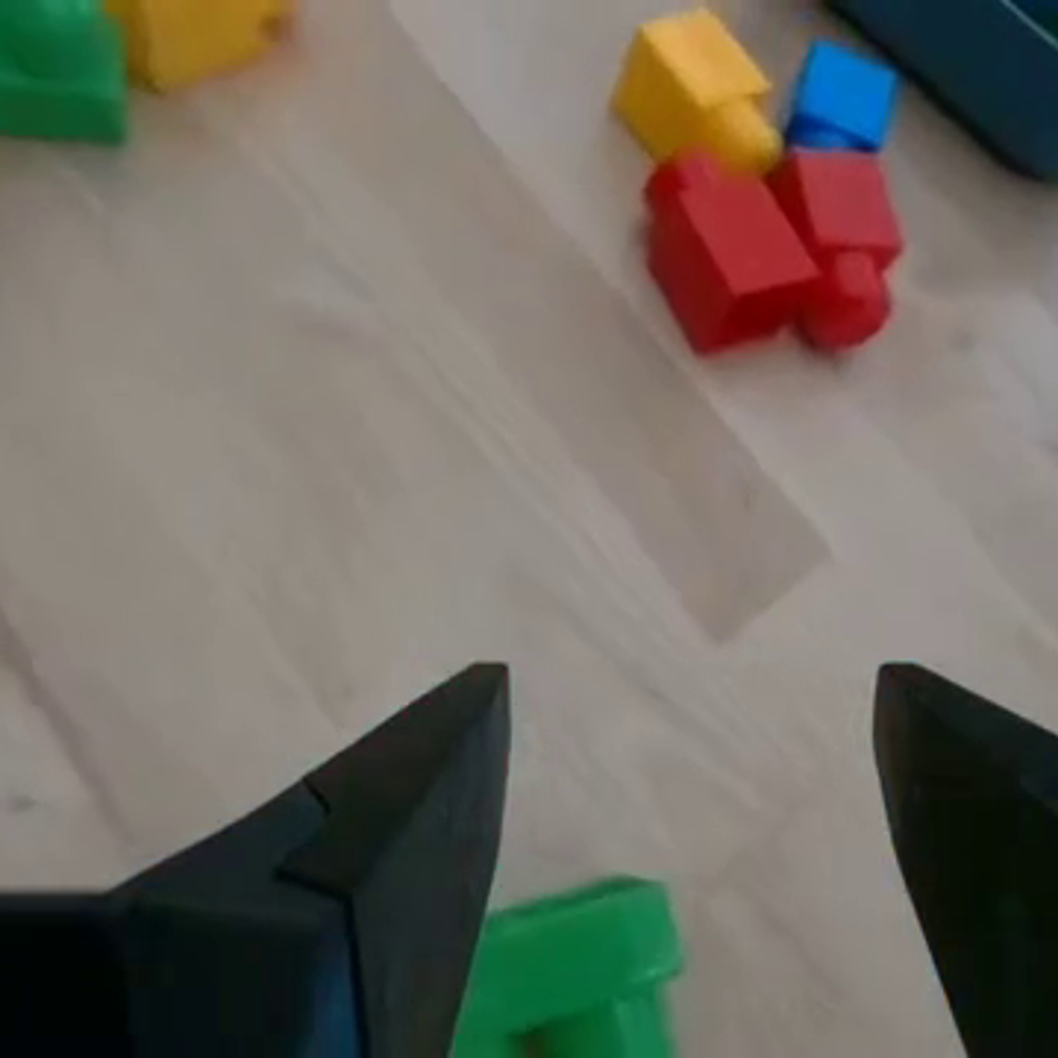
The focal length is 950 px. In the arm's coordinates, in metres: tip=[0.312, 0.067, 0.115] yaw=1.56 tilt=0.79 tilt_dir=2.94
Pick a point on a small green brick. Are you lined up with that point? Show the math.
Small green brick: at (568, 965)
Going straight down, the gripper lands at: (547, 831)
Offset right in the picture ≈ 0.001 m
Offset up in the picture ≈ -0.029 m
Picture right, in the arm's axes = (cos(yaw), sin(yaw)) = (cos(1.56), sin(1.56)) = (0.011, 1.000)
Picture up, in the arm's axes = (-sin(yaw), cos(yaw)) = (-1.000, 0.011)
Move = offset right × picture right + offset up × picture up = 0.001 × (0.011, 1.000) + (-0.029) × (-1.000, 0.011) = (0.029, 0.001) m
Goal = tip + move = (0.312, 0.067) + (0.029, 0.001) = (0.341, 0.068) m
Length of the move = √(0.029² + 0.001²) = 0.029 m
Lined up (within 0.02 m)? 0.029 ≥ 0.02, so no
